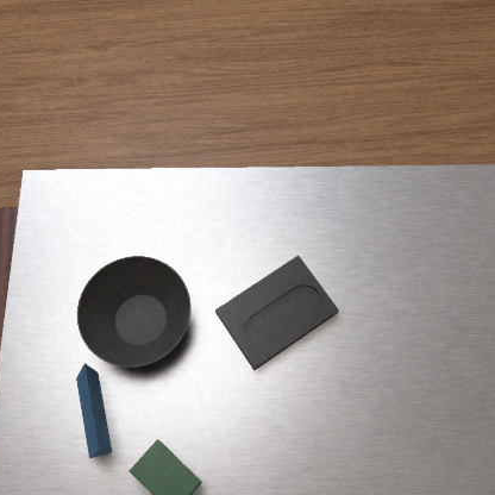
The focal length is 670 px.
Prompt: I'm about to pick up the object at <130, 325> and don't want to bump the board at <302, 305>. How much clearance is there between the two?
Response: approx. 36 mm

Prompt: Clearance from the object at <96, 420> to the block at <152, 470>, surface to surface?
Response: approx. 30 mm

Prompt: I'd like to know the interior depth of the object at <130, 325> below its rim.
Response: approx. 47 mm

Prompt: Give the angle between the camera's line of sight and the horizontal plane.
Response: approx. 71°

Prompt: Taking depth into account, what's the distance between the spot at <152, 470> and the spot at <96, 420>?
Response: approx. 77 mm

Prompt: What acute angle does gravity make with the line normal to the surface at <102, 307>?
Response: approx. 52°

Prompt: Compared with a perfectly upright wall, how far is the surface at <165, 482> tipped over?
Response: approx. 90°

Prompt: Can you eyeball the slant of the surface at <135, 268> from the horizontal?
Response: approx. 59°

